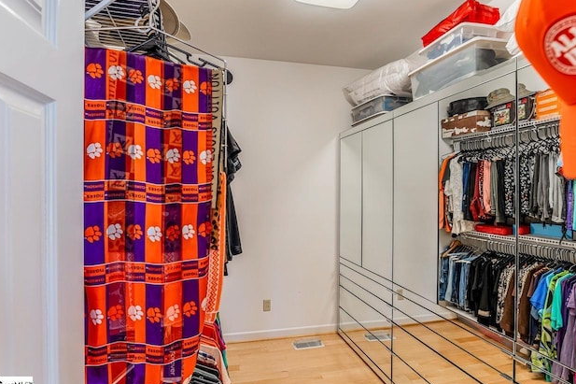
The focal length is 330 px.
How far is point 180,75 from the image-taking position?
1.03 meters

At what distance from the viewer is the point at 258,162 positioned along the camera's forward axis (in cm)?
318

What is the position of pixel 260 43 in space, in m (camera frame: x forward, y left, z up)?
(2.77, 0.23, 1.24)

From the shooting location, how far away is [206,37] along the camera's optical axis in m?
2.67

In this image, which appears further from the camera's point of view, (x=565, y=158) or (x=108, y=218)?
(x=108, y=218)

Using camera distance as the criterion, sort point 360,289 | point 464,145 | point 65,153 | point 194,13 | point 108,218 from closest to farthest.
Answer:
point 65,153 → point 108,218 → point 464,145 → point 194,13 → point 360,289

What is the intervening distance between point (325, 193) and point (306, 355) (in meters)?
1.48

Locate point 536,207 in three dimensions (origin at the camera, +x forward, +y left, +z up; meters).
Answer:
(1.39, -1.04, -0.07)

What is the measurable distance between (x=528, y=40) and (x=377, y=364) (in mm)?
2530

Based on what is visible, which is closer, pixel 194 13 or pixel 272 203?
pixel 194 13

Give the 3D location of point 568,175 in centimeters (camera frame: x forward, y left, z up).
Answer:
(68, -57, 3)

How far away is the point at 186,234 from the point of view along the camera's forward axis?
1022 millimetres

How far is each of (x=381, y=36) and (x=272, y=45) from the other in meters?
0.89

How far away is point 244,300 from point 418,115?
7.28ft

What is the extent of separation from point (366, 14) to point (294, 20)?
1.63 ft

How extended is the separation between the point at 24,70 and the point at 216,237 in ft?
2.30

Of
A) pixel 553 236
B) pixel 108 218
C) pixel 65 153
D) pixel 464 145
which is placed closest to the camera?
pixel 65 153

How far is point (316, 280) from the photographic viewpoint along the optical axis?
3313mm

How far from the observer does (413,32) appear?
2.53 metres

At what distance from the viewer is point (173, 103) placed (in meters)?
1.02

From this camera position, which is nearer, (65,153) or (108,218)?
(65,153)

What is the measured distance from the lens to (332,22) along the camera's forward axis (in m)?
2.38

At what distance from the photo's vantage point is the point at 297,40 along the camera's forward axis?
2698 mm
